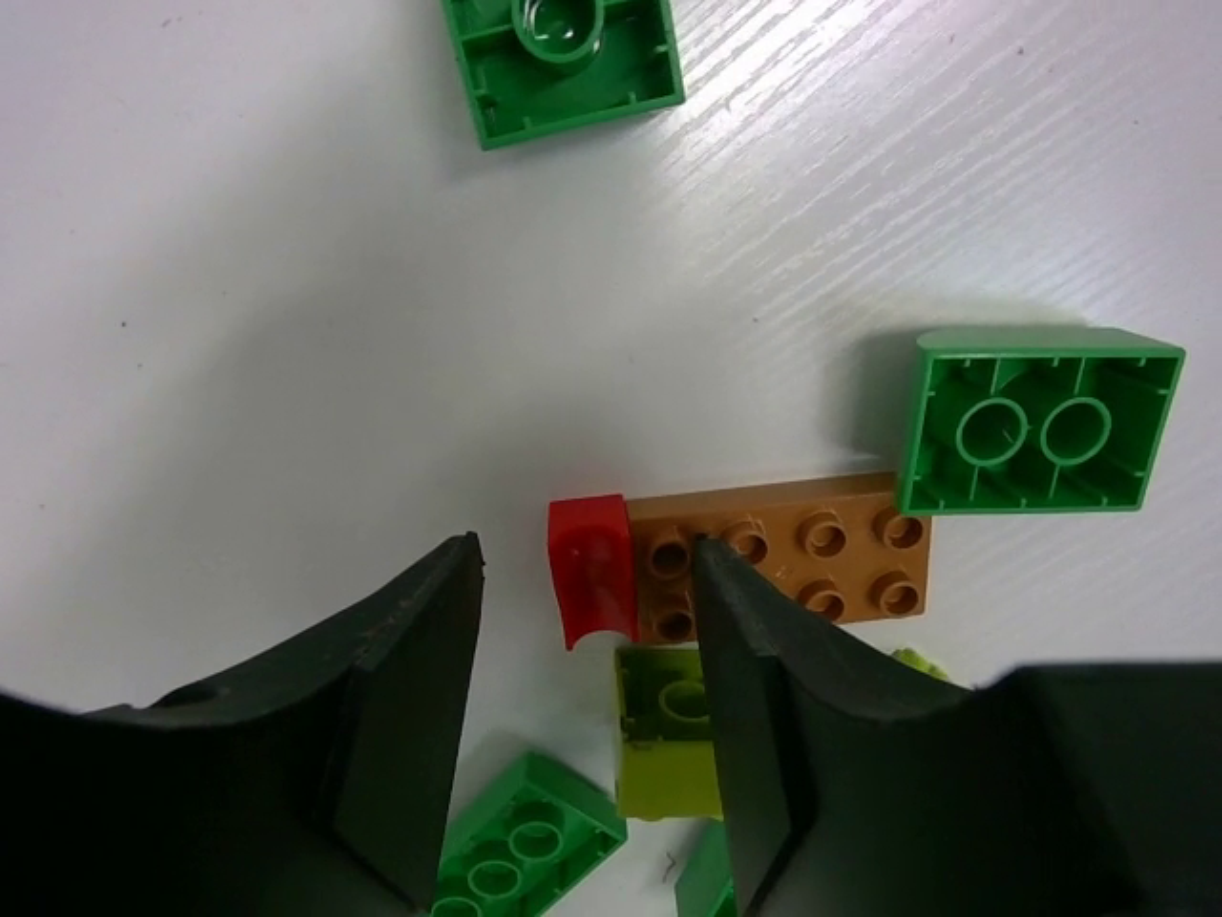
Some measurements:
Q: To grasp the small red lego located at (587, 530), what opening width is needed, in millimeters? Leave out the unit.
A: 15
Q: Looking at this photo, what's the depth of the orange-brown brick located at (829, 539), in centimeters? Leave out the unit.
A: 15.6
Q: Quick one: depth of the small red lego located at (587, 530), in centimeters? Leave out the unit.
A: 14.3
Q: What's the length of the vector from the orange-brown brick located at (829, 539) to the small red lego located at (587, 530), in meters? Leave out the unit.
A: 0.052
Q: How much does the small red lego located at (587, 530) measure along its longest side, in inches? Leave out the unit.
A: 1.0
